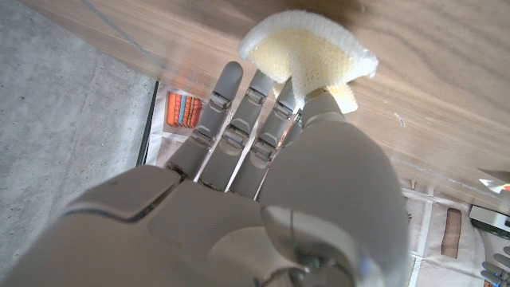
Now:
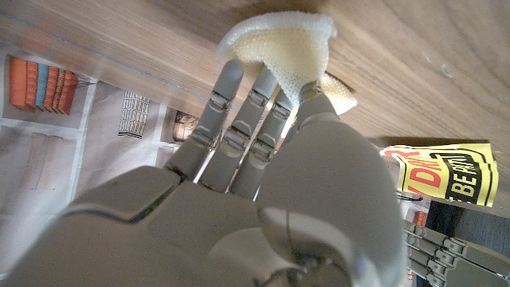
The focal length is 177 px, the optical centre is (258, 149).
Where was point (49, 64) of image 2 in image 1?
[187, 95]
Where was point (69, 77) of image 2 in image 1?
[197, 102]
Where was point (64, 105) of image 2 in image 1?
[194, 122]
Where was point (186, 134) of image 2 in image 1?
hidden
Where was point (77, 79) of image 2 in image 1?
[201, 103]
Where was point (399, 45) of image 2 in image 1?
out of view
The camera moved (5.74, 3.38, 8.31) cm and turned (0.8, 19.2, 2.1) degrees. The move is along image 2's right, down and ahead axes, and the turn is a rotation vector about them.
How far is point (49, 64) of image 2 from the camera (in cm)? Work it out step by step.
Same point in image 1: (187, 95)
Lens distortion: small, but non-square pixels can throw off triangulation
Estimated depth ≈ 44.3 cm
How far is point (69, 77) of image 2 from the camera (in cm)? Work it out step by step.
Same point in image 1: (197, 102)
Lens distortion: small, but non-square pixels can throw off triangulation
Estimated depth ≈ 45.7 cm
